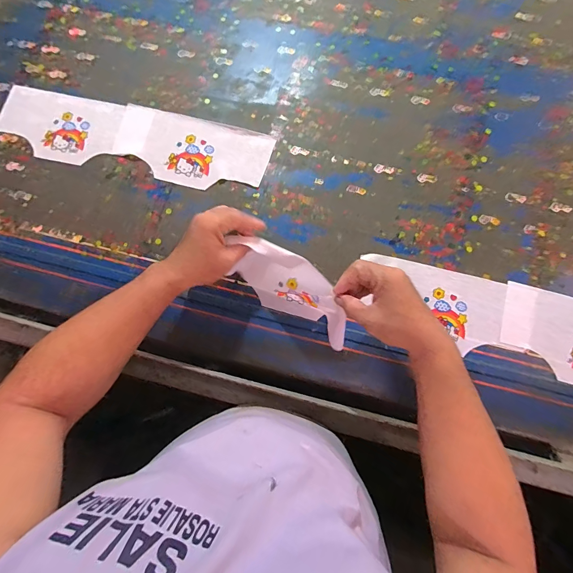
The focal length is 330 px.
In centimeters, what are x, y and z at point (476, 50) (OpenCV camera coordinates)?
(36.0, -44.7, 62.7)

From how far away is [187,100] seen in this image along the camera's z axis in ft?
2.052

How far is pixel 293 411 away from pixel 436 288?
0.305 m

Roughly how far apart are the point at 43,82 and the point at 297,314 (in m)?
0.659

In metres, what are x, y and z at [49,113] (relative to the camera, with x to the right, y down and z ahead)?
(-0.438, -0.320, 0.614)

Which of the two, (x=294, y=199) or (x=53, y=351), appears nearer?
(x=53, y=351)

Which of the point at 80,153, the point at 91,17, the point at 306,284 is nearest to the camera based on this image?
the point at 306,284

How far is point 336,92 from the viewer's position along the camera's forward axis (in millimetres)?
619

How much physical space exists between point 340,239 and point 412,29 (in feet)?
1.470

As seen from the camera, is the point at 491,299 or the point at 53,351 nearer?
the point at 53,351

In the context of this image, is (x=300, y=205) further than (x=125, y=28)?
No

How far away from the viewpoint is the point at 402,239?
1.850 feet

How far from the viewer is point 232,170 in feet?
1.937

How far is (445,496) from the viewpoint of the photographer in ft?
1.218

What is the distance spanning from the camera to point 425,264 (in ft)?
1.823

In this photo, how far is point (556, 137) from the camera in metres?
0.589

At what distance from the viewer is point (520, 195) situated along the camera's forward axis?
0.572 meters

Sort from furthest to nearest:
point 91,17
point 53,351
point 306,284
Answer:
point 91,17 > point 306,284 > point 53,351

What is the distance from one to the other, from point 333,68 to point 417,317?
514 mm

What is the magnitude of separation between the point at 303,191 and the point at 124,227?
315 millimetres

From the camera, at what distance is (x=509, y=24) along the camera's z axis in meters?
0.633

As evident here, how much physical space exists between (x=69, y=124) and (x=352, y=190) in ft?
1.752

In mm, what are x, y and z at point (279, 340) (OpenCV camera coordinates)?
(-12, 88, 544)
